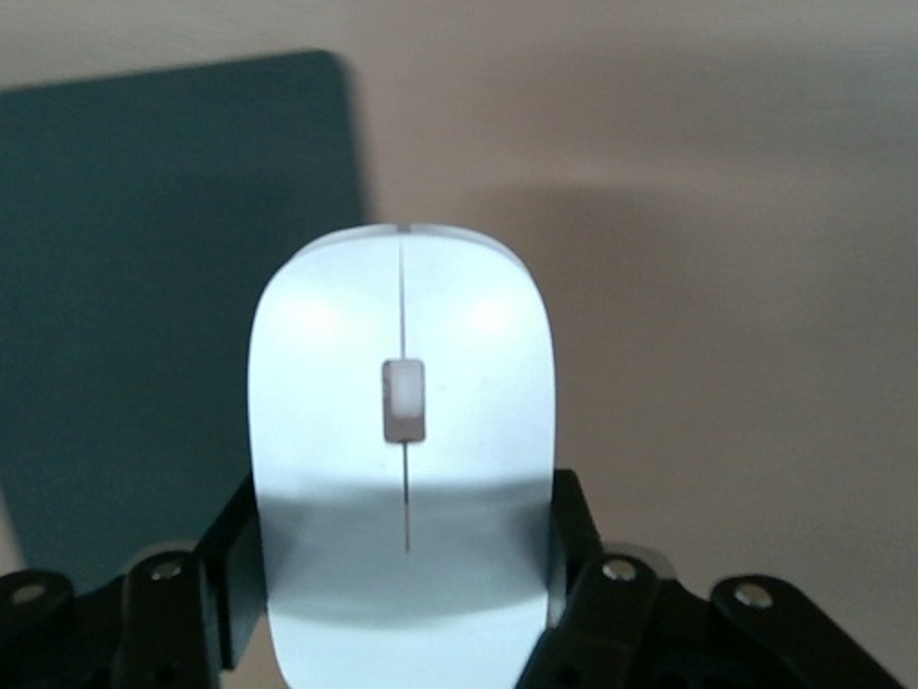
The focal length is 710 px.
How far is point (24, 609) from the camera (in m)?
0.10
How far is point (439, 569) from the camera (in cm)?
13.2
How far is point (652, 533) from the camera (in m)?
0.25
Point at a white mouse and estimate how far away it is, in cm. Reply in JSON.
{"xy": [403, 369], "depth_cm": 12.5}
